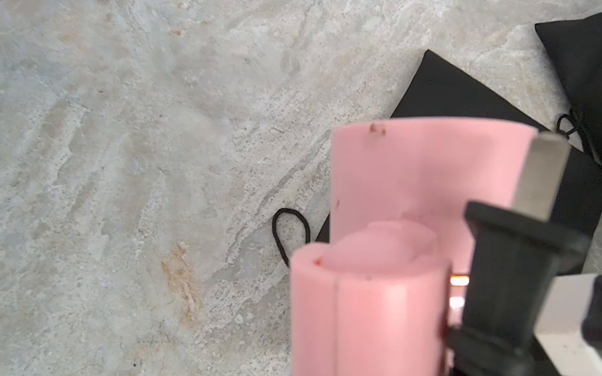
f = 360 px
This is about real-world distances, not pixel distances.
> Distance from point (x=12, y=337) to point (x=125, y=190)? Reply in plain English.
It comes to 10.9 cm.
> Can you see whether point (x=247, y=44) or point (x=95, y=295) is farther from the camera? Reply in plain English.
Point (x=247, y=44), it's more distant.
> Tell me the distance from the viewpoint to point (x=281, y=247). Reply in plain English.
Close to 28.1 cm.
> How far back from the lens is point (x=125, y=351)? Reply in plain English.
Its depth is about 26.0 cm.
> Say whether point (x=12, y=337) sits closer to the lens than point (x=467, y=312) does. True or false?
false
